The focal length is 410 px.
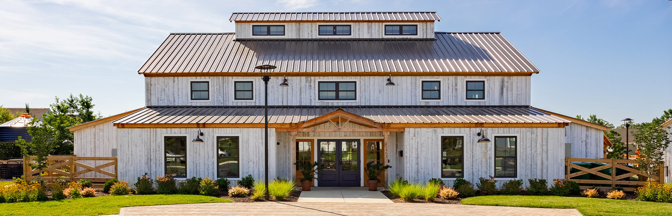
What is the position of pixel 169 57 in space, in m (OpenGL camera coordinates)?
(-7.78, 2.38, -19.00)

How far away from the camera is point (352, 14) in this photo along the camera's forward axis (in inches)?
875

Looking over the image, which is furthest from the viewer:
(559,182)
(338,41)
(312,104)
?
(338,41)

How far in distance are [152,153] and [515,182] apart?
43.0 feet

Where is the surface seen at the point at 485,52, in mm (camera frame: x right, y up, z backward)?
(7273, 2690, -19781)

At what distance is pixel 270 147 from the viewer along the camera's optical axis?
14906 millimetres

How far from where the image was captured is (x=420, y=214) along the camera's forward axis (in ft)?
35.3

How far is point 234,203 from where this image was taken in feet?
39.8

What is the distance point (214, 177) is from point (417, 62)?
9971mm

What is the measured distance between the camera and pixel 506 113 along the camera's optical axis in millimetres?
16266

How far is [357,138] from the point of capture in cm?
1648

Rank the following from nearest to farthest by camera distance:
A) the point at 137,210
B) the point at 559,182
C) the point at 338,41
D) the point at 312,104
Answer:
1. the point at 137,210
2. the point at 559,182
3. the point at 312,104
4. the point at 338,41

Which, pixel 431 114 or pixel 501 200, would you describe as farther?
pixel 431 114

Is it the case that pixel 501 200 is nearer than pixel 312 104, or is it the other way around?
pixel 501 200

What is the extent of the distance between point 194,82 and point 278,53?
164 inches

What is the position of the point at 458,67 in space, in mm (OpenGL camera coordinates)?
(5388, 1791, -17797)

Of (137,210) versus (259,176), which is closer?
(137,210)

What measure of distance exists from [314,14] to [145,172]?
11.9 metres

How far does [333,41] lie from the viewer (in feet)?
69.5

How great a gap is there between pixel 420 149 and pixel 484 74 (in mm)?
5257

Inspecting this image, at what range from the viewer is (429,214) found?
10.7 m

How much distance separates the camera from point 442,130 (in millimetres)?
14820

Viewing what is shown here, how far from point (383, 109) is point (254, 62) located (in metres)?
6.19
